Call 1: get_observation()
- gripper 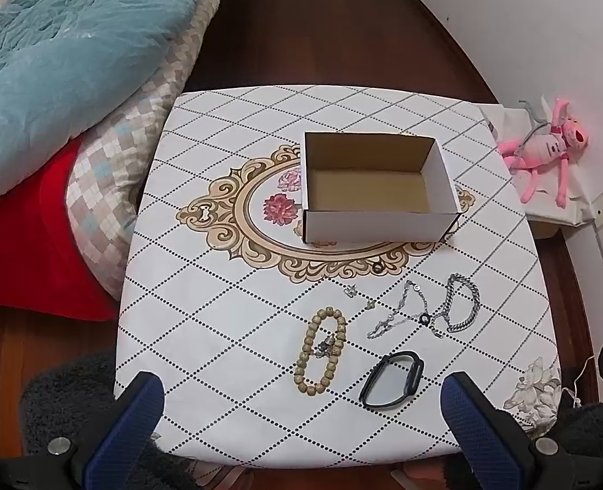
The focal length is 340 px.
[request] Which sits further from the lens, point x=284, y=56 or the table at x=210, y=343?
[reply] point x=284, y=56
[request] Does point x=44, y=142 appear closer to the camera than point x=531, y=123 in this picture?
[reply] Yes
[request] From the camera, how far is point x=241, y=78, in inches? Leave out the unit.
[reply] 49.6
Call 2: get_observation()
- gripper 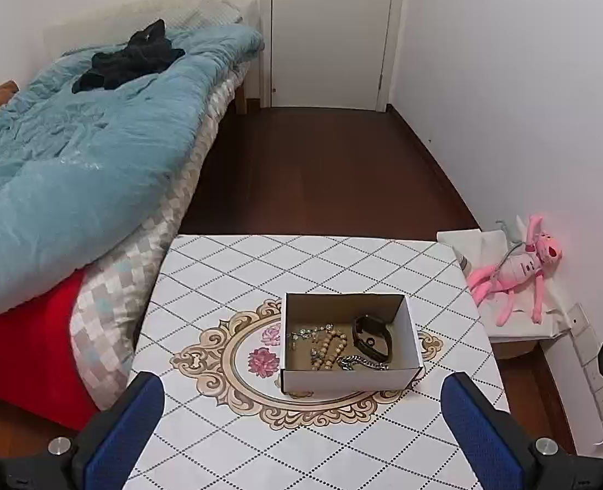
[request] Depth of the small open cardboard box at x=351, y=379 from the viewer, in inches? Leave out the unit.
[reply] 15.8
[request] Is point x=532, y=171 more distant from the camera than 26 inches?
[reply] Yes
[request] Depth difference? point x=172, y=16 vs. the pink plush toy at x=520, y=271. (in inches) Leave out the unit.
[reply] 30.5
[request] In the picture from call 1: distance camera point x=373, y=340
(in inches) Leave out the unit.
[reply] 14.1
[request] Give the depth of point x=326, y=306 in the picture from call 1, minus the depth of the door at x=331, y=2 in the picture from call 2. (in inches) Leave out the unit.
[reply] -56.5
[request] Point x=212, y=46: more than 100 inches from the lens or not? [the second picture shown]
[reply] No
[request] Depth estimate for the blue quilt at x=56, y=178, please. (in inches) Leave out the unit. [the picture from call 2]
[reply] 19.1
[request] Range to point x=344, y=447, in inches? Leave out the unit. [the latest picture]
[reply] 14.6
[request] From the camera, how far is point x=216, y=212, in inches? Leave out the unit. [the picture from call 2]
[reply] 55.7
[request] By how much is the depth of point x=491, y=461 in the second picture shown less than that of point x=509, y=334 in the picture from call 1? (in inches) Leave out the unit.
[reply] 11.5
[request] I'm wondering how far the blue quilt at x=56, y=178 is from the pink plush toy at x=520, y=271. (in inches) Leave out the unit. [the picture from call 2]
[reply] 46.7
